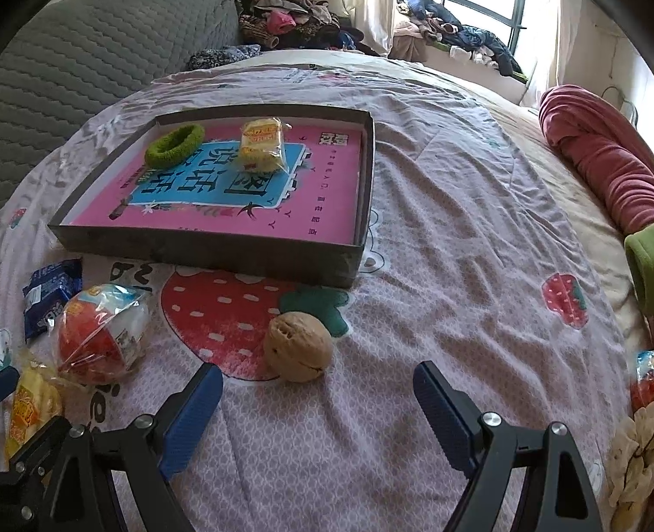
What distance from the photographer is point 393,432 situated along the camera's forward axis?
10.3 centimetres

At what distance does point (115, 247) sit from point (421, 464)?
248 mm

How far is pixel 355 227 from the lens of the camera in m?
0.187

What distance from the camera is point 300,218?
0.193 m

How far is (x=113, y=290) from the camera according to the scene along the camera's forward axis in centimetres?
10.7

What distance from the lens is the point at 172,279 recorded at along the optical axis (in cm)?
15.9

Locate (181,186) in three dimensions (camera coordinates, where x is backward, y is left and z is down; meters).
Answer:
(-0.218, 0.136, -0.078)

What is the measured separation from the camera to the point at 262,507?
74mm

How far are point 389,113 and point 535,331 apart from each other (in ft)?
1.102

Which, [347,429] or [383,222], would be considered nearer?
[347,429]

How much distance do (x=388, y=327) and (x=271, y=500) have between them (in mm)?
107

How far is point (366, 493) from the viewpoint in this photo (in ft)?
0.270

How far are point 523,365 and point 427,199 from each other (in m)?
0.157

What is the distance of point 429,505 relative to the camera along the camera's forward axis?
0.251ft

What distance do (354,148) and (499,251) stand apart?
176 mm

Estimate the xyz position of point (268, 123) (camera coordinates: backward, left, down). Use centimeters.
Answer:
(-24.3, 5.9, -14.8)

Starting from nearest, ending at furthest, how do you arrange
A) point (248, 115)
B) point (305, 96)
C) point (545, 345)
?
point (545, 345) < point (248, 115) < point (305, 96)

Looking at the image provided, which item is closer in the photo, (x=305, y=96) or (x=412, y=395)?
(x=412, y=395)

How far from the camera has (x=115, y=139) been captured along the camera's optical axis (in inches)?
12.51

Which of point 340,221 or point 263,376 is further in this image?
point 340,221

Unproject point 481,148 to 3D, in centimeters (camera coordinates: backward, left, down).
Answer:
(-32.0, -22.9, -18.0)

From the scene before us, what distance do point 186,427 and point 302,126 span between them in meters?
0.321

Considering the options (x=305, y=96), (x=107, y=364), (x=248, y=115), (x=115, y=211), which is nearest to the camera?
(x=107, y=364)
